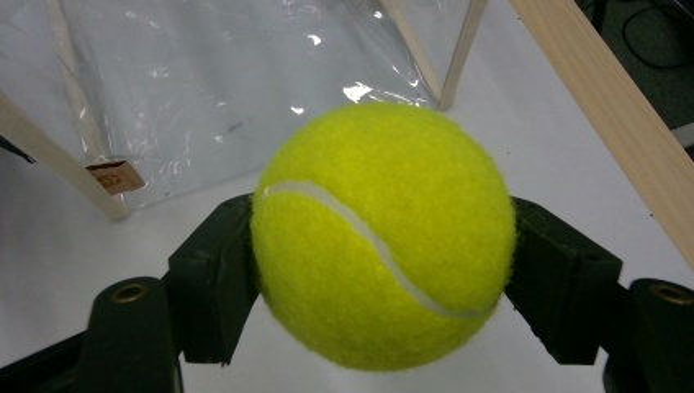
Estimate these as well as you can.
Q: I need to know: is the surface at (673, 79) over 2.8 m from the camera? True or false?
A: false
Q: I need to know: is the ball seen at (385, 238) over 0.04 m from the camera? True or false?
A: true
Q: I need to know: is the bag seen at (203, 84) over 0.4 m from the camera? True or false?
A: false
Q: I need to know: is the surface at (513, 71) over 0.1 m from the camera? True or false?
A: true
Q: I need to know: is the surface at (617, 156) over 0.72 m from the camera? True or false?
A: false
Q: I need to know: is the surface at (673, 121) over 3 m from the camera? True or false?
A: false
